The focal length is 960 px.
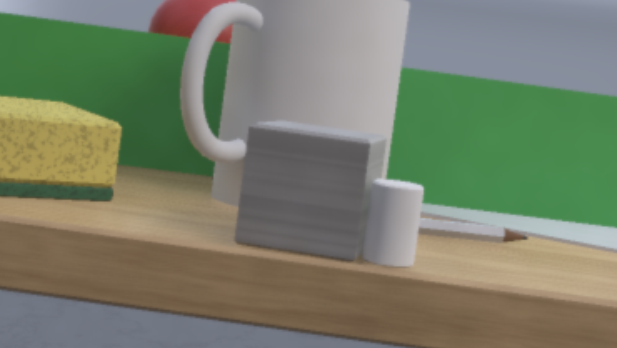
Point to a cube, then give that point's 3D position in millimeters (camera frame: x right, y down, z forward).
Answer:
[307, 188], at (0, 5, 354)

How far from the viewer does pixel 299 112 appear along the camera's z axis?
0.440 metres

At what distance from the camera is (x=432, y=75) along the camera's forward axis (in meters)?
0.533

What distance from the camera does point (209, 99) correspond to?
53.8 cm

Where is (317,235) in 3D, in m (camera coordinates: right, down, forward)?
(0.004, 0.022, 0.354)

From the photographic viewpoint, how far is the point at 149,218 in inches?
15.52

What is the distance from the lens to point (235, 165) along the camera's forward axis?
0.456m

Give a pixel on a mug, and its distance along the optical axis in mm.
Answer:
(295,67), 439 mm

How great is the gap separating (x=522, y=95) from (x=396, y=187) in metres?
0.210

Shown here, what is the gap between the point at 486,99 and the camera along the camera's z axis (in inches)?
21.02

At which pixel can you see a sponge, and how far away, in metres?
(15, 147), 0.402 metres

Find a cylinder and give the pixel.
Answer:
(392,223)

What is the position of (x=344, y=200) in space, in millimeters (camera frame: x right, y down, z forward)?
(13, 10, 351)

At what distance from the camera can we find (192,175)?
55.2cm

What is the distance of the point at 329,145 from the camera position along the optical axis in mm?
351
